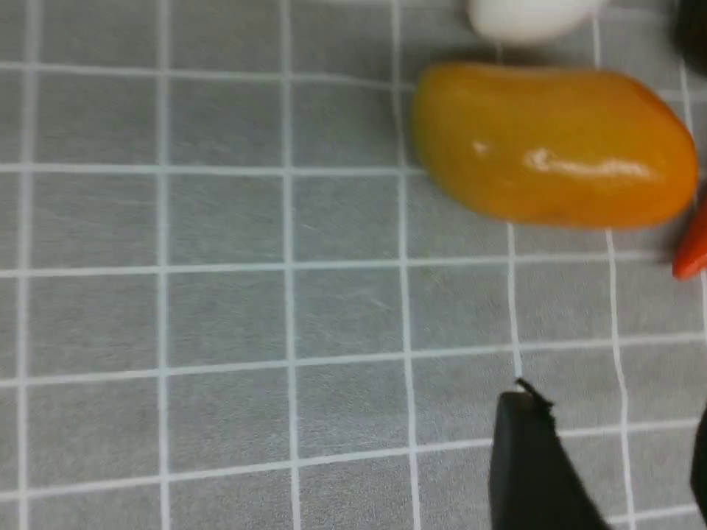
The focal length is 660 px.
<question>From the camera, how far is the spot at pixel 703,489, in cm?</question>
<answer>11.3 cm</answer>
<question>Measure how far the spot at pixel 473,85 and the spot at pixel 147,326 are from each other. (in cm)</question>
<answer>15.5 cm</answer>
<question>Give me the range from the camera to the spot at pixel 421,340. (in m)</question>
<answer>0.281 m</answer>
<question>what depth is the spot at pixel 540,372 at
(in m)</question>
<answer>0.290 m</answer>
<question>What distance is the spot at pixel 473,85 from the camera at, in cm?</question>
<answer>24.8 cm</answer>
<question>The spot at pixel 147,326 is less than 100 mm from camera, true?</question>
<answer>no</answer>
